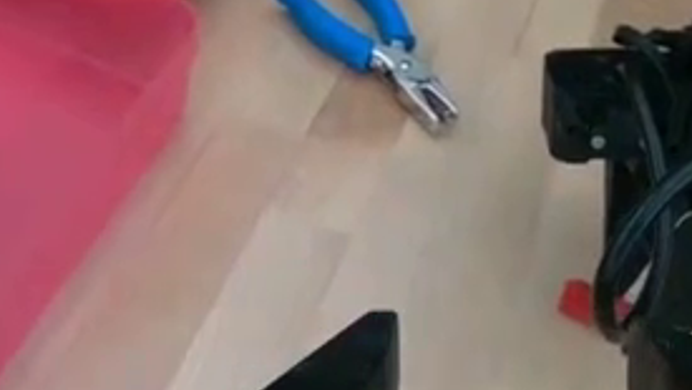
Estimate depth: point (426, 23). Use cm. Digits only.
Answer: 54.1
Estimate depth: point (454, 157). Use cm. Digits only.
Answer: 47.7
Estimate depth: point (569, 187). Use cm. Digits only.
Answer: 47.5
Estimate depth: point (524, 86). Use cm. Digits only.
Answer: 52.0
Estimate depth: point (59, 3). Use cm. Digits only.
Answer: 47.2
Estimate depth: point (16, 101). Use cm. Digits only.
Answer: 45.8
